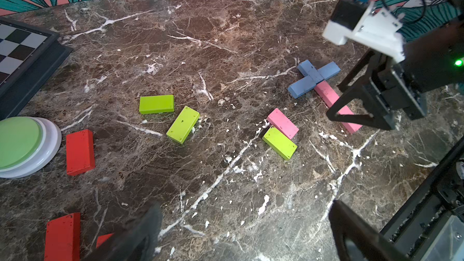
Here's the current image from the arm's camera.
Query: Compute the lateral displacement of the blue cross from the center of the fingertips. Use inches.
Result: right: 6
Query: How far past the fingertips, in the pointing direction, is the red blocks? Use inches.
Result: 6
Query: Based on this wrist cam shot, is the red blocks left of where the TCP is now? Return a boolean.
Result: True
Query: Would the gripper still be short of the blue cross after advancing 6.5 inches in the direction it points? Return a boolean.
Result: True
